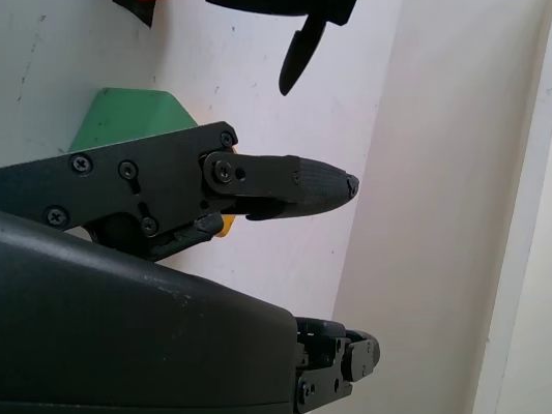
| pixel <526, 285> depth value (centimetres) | 70.2 |
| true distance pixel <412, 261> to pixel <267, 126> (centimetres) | 45.2 |
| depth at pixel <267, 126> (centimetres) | 38.3 |
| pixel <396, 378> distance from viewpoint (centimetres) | 71.2 |
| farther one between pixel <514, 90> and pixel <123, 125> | pixel <514, 90> |
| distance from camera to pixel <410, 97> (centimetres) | 74.3 |
